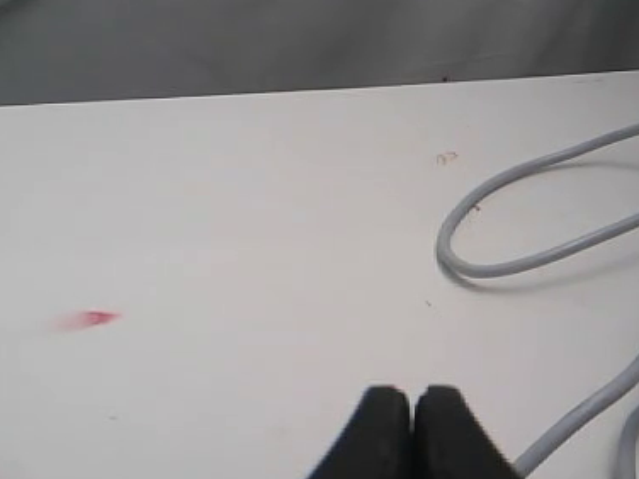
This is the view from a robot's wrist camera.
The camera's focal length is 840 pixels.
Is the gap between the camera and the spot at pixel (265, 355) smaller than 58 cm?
yes
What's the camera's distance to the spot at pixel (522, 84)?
I'd say 65.3 cm.
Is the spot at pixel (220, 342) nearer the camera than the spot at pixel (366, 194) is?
yes
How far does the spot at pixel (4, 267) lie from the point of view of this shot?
I'd estimate 50.0 cm.
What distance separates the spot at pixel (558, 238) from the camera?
46.9 cm, roughly.
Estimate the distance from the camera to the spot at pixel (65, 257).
Maybe 50.3 cm.
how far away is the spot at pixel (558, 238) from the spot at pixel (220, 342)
19.8 cm
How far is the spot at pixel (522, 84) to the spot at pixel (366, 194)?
My estimate is 20.1 cm.
